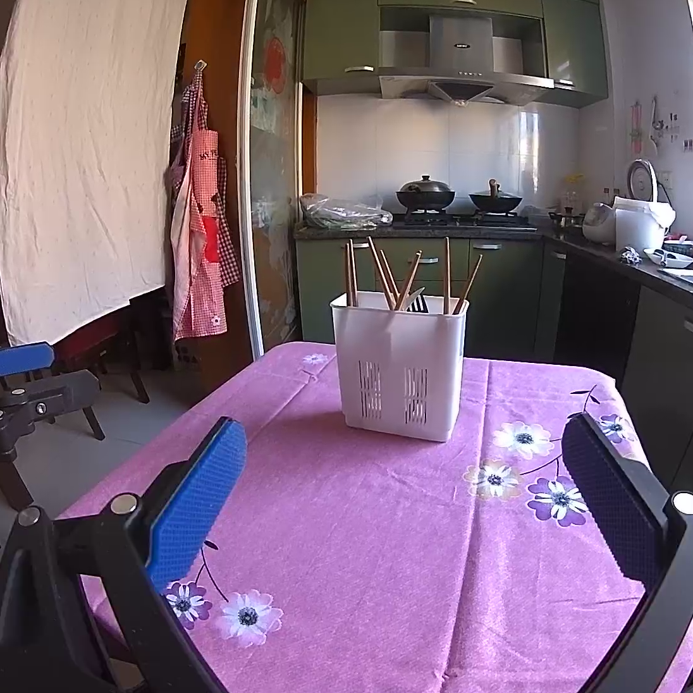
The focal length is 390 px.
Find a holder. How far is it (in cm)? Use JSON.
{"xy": [399, 365], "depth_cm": 41.4}
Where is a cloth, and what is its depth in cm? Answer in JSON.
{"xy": [403, 529], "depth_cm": 31.0}
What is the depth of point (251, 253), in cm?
135.1
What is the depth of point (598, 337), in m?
1.345
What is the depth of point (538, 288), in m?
1.965
